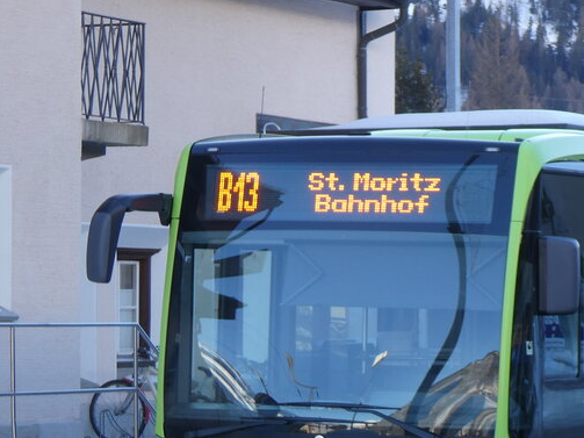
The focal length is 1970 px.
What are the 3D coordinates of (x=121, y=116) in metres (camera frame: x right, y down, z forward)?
(-1.82, -1.09, 21.20)

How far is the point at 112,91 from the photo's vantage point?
21.2 metres

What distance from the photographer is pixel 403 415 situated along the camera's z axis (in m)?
11.1

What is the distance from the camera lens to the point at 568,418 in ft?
37.8

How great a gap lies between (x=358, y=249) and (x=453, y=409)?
1.10 m

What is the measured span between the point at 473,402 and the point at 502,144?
5.02 ft

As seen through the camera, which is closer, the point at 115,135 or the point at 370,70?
the point at 115,135

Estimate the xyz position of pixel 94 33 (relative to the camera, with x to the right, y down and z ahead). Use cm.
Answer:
(-209, -197, 2112)

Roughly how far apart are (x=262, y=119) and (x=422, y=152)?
12.7m

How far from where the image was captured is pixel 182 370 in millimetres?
11874

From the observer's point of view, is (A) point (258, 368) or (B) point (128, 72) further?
(B) point (128, 72)

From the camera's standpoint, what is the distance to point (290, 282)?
11546mm

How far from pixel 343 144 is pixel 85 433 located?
851cm

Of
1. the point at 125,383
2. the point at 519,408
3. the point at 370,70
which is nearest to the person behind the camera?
the point at 519,408

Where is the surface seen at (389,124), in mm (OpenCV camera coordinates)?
(710, -686, 14323)

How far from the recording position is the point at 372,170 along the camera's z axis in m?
11.5

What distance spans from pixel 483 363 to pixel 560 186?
1.27m

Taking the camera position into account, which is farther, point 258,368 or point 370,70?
point 370,70

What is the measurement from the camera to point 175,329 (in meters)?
11.9

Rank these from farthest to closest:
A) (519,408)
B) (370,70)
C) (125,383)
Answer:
(370,70)
(125,383)
(519,408)

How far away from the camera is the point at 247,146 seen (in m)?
12.0

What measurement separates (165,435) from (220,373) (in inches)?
20.6

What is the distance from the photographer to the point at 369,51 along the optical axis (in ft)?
87.4
